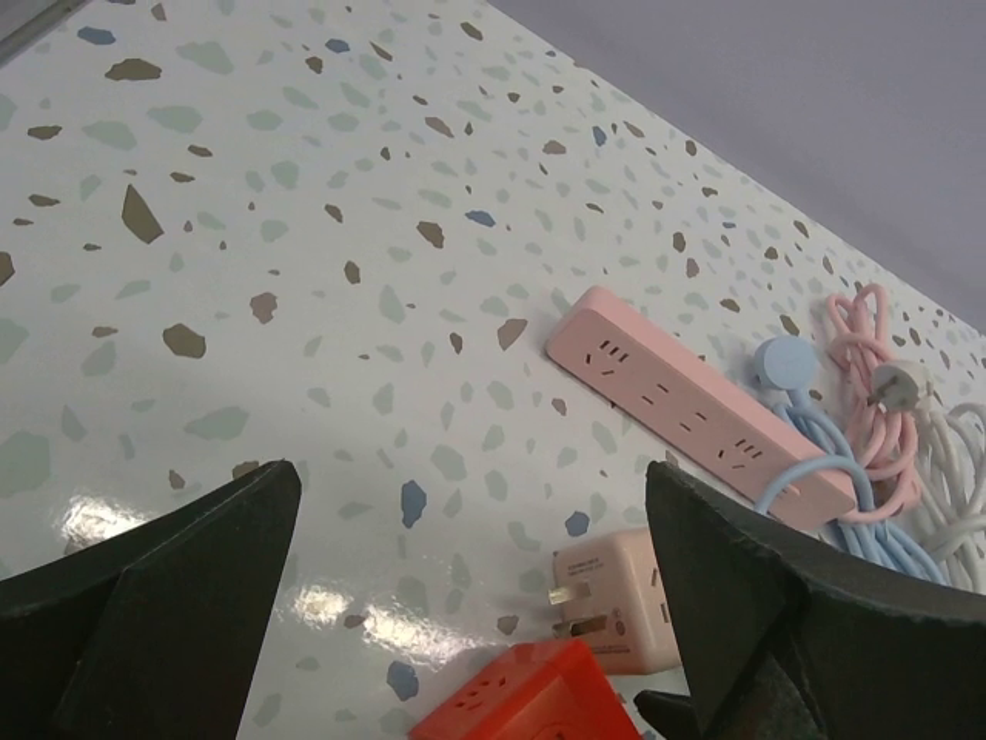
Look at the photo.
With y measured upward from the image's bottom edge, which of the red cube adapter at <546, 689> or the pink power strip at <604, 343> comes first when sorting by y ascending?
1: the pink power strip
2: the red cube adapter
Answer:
2
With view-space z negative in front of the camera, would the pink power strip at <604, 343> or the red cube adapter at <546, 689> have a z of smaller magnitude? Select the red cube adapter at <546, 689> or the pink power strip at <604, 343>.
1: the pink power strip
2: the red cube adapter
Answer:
2
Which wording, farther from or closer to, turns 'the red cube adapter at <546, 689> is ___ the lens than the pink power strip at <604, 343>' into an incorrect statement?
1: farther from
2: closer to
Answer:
1
